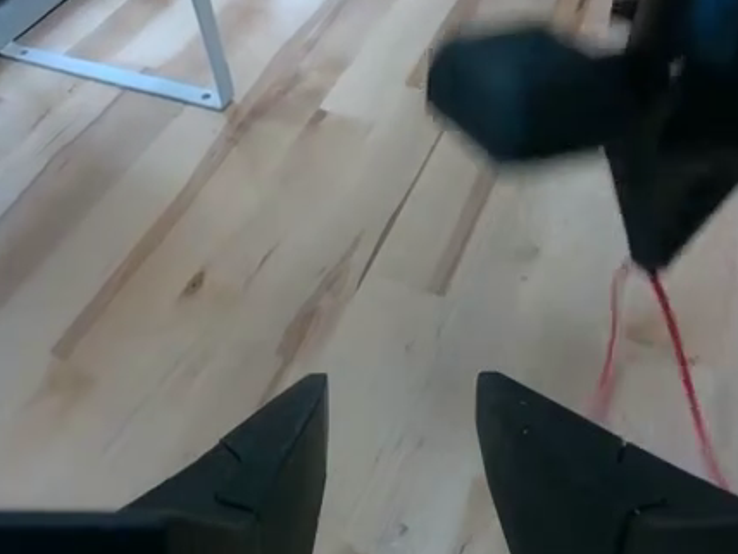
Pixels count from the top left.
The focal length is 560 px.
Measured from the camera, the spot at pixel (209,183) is 348 mm away.
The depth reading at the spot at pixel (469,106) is 168 mm.
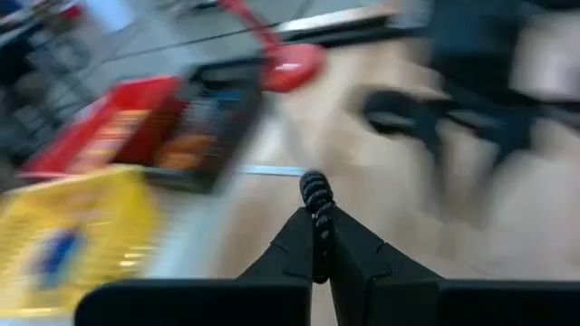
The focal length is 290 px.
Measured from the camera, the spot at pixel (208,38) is 3262 mm away.
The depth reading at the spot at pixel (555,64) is 390 mm.
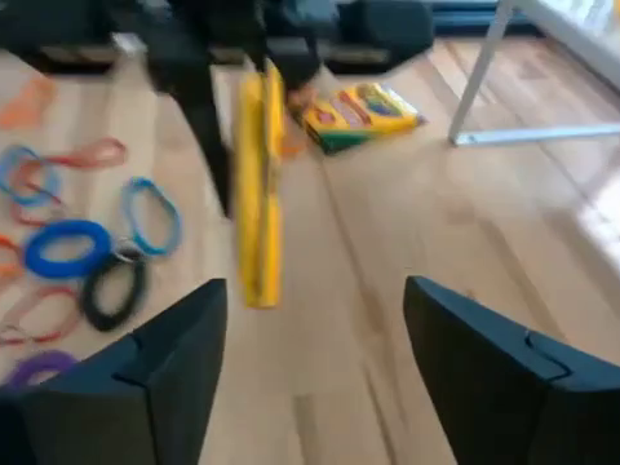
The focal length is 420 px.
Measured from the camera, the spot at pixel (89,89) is 404 mm away.
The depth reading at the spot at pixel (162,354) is 65 mm.
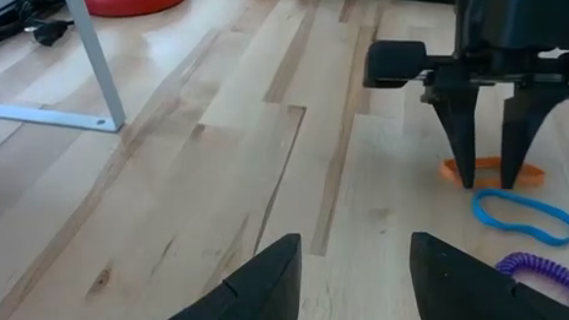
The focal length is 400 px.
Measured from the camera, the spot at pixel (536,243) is 247 mm away.
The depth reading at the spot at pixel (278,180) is 299 mm.
